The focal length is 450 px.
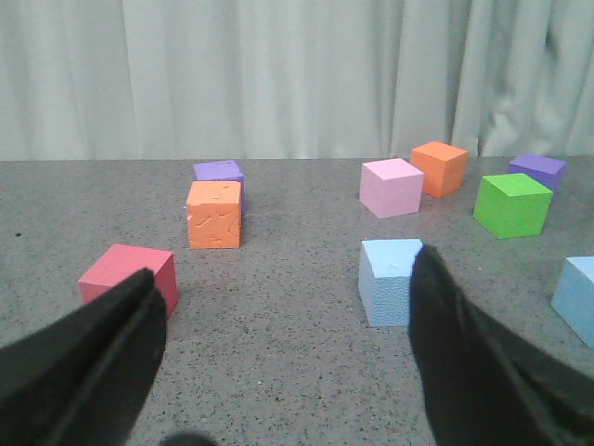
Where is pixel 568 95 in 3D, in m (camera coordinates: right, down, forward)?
(0.469, -0.186, 0.795)

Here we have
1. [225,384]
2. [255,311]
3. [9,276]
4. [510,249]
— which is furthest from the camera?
[510,249]

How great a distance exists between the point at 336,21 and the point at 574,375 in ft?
2.374

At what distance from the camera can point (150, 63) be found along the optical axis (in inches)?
28.63

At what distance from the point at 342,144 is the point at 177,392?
1.785ft

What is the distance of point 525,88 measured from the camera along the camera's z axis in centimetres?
78.2

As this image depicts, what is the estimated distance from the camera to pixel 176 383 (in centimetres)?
37.3

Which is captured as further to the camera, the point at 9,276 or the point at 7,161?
the point at 7,161

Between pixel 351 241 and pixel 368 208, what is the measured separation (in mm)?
94

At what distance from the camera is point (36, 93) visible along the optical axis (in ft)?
2.449

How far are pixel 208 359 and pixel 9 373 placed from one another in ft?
1.150

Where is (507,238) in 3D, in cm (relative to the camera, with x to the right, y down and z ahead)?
(26.6, 4.5, 58.1)

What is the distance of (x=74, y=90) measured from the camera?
74.5 centimetres

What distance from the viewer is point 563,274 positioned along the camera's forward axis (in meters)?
0.443

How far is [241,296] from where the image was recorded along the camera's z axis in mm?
471

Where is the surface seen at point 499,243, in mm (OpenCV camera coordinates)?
(251, 51, 568)

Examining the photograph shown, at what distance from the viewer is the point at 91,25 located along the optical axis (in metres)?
0.702

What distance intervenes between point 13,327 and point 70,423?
17.01 inches

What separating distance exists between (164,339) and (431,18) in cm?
72.3

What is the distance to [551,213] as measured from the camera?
2.107 ft

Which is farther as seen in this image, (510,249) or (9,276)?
(510,249)

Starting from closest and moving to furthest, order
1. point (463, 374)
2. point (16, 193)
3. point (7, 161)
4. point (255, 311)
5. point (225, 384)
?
point (463, 374) < point (225, 384) < point (255, 311) < point (16, 193) < point (7, 161)

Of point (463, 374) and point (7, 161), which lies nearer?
point (463, 374)
